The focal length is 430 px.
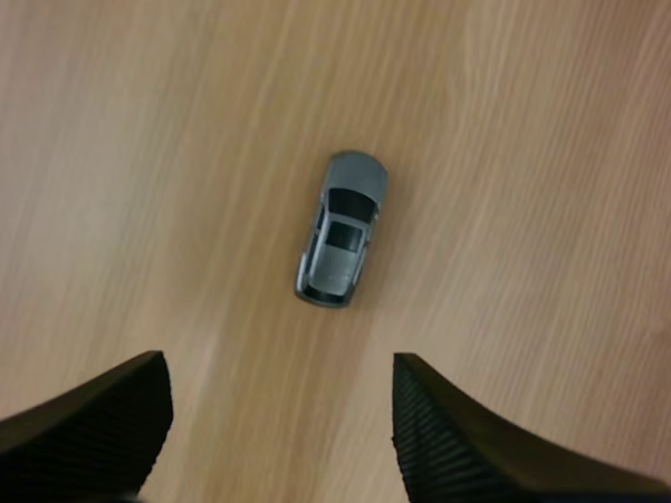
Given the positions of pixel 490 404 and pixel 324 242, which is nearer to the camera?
pixel 324 242

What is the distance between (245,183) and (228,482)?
0.14m

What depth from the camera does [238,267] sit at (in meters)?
0.20

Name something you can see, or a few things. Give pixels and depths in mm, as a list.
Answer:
- small grey car [342, 229]: 177 mm

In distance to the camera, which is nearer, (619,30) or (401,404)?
(401,404)

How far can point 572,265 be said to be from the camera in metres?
0.21

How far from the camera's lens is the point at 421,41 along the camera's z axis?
0.644ft

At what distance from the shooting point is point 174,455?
0.655ft

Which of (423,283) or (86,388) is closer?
(86,388)

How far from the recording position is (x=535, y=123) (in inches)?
8.02

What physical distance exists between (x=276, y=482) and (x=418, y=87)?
0.20m

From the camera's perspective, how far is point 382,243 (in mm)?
201

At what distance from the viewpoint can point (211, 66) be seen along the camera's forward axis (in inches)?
7.45

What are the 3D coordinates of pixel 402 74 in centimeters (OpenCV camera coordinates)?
(3.0, -8.1, 19.7)

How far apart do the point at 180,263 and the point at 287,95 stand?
90 millimetres

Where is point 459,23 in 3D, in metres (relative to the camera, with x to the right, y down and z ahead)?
(0.057, -0.104, 0.197)

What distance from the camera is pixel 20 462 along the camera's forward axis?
63 millimetres

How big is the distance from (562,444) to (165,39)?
26.8 cm
